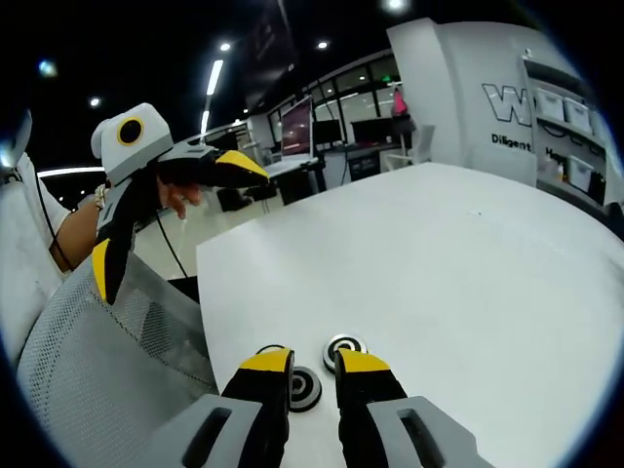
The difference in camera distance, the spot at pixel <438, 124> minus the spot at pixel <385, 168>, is -522 mm.
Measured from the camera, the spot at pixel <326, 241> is 401 mm away.
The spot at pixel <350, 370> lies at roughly 79 mm from the camera.
